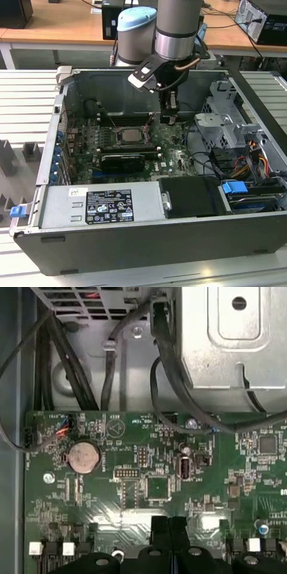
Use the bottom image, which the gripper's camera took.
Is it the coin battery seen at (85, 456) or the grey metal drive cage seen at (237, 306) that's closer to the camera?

the grey metal drive cage

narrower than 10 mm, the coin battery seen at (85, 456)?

no

